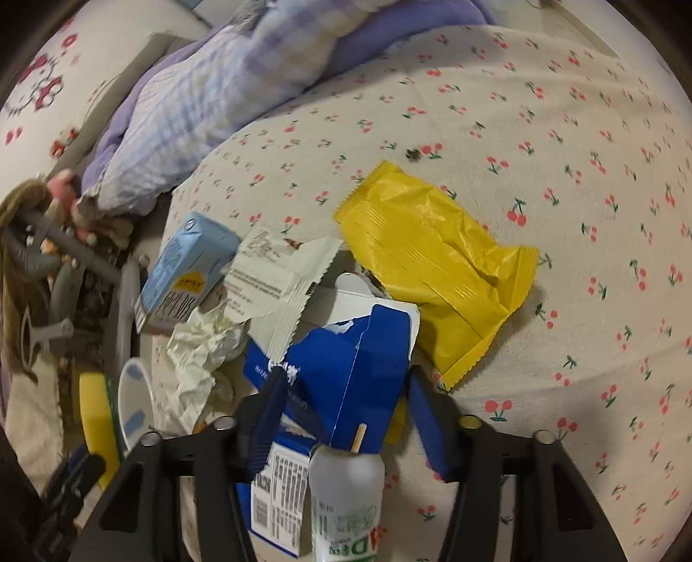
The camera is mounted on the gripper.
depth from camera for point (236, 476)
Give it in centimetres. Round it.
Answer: 6 centimetres
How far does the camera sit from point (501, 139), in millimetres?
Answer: 129 millimetres
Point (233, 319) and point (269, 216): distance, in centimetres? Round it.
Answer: 9 centimetres
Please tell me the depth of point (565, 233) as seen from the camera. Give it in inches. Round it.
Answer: 4 inches
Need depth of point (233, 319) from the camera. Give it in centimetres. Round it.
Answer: 16 centimetres
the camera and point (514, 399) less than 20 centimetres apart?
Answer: Yep
